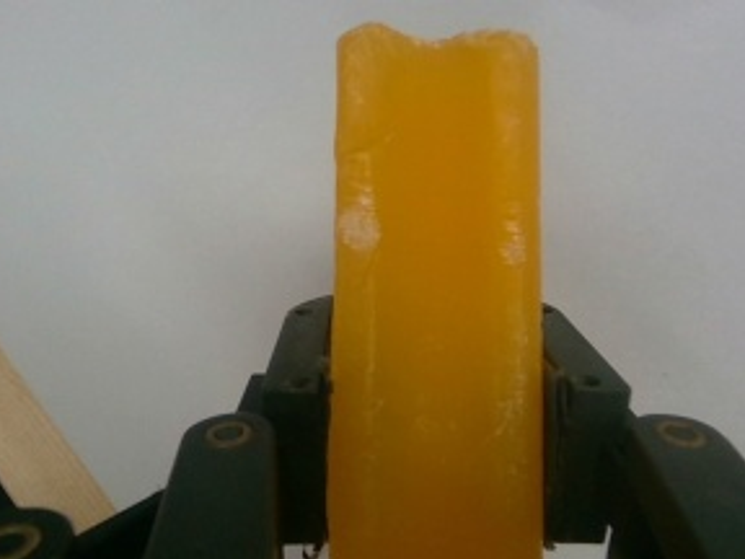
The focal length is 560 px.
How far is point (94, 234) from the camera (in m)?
0.196
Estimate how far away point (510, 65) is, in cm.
8.5
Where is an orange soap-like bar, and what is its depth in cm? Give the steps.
Location: (435, 480)
Edges: (334, 323), (539, 323)
Size in the image = 539 - 334 = 205 px
Physical size ≈ 3.0 cm
Depth = focal length * physical size / size in the image = 560 * 3.0 / 205 = 8.2 cm
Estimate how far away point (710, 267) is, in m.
0.189
